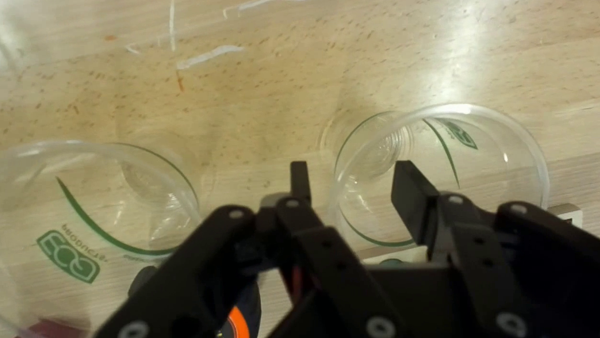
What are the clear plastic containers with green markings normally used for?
Holding drinks
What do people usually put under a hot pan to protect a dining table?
A trivet
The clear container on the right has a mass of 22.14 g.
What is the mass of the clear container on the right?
The clear container on the right has a mass of 22.14 g.
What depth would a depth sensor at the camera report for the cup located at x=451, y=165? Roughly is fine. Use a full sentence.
In camera coordinates, the cup located at x=451, y=165 has a depth of 257 millimeters.
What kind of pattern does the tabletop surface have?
Wood grain with small brown flecks
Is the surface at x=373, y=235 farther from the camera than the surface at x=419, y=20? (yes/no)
Yes.
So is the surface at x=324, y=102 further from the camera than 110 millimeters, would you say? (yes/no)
Yes.
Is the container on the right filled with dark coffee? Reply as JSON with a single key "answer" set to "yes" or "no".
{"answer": "no"}
